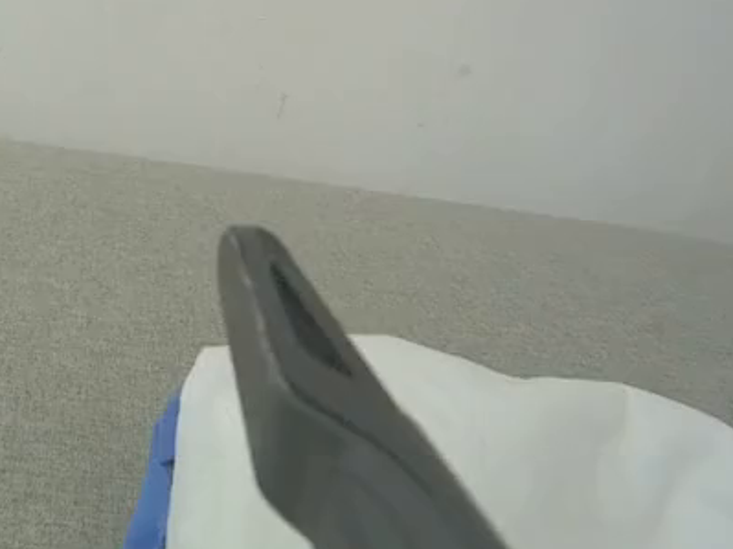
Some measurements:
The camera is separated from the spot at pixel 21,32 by 606 mm.
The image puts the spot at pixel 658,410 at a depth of 345 mm.
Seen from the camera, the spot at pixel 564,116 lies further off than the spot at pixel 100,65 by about 113 mm.
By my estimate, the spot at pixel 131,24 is 624 mm from the camera.
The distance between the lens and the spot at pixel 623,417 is 339 mm.
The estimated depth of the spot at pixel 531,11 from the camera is 691 mm.
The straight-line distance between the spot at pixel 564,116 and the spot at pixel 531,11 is 92 mm.
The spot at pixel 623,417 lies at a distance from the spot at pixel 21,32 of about 467 mm.
